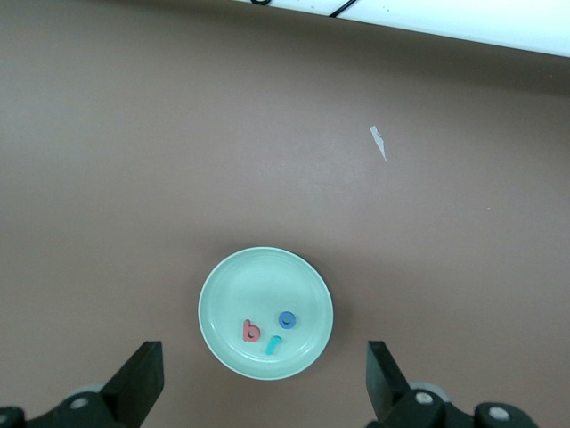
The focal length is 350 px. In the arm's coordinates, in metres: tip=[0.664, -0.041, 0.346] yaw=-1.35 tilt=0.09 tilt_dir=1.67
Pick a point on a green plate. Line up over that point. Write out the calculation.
Green plate: at (218, 289)
Going straight down, the gripper lands at: (303, 240)
Error right in the image: about -0.129 m
Error up in the image: about -0.073 m
Image right, in the arm's axes = (cos(yaw), sin(yaw)) = (cos(-1.35), sin(-1.35)) = (0.219, -0.976)
Image up, in the arm's axes = (-sin(yaw), cos(yaw)) = (0.976, 0.219)
Move = error right * image right + error up * image up = -0.129 * (0.219, -0.976) + (-0.073) * (0.976, 0.219) = (-0.099, 0.110) m
Goal = tip + move = (0.664, -0.041) + (-0.099, 0.110) = (0.565, 0.069) m
Distance to move = sqrt((-0.099)^2 + 0.110^2) = 0.148 m
Lined up to begin with (within 0.02 m)? 0.148 >= 0.02, so no
